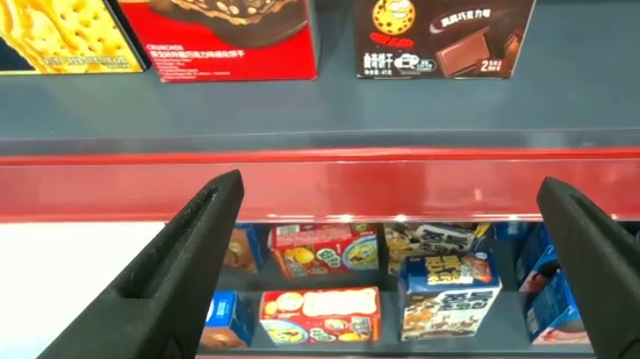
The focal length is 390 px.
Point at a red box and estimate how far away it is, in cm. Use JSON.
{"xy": [332, 315], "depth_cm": 48.1}
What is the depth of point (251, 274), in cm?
59.3
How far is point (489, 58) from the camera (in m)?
0.214
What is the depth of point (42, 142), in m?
0.213
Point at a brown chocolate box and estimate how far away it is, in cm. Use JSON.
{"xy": [428, 36], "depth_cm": 20.5}
